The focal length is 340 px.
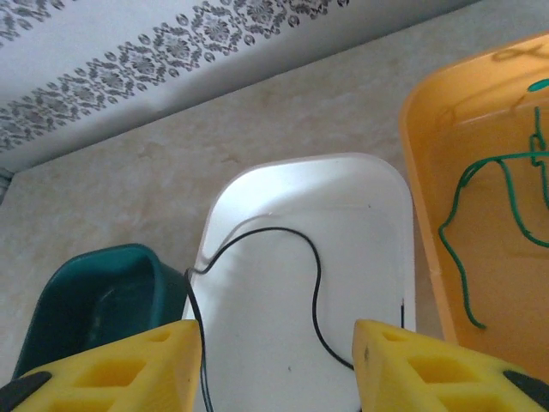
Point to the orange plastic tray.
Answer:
(420, 172)

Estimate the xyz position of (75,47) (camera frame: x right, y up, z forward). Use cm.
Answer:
(-25.8, 21.0, 43.2)

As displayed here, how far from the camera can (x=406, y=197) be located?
0.719 feet

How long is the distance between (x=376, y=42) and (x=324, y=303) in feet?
0.969

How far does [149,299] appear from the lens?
0.358 meters

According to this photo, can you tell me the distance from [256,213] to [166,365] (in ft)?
0.838

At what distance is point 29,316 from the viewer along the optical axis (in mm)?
444

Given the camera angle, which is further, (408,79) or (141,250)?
(408,79)

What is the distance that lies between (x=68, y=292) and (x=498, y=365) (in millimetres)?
396

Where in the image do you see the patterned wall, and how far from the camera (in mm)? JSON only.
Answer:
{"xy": [129, 51], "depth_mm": 437}

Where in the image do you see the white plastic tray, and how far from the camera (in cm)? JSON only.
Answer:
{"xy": [377, 184], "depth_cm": 25.8}

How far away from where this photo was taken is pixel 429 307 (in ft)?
0.801

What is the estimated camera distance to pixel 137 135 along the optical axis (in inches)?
20.30

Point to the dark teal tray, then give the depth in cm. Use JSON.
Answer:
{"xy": [103, 283], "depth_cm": 37.4}

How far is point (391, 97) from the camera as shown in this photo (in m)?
0.338

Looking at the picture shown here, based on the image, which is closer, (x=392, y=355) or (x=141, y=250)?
(x=392, y=355)

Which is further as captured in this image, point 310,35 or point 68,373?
point 310,35

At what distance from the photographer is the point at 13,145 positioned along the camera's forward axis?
0.608m

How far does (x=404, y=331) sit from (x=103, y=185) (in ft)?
1.672

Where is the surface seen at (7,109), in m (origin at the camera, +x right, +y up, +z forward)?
(-0.425, 0.159, 0.530)

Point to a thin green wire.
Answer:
(508, 155)

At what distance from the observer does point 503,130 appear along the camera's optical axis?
0.268 metres
